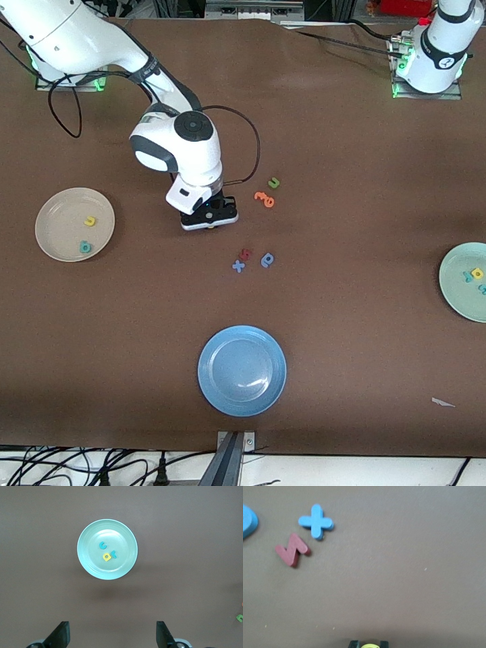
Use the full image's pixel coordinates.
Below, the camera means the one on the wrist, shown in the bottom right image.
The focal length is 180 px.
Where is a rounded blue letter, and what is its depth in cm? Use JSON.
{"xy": [243, 522], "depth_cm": 16.2}
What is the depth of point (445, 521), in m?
0.172
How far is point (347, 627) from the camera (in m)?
0.167
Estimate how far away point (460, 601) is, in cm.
16.9
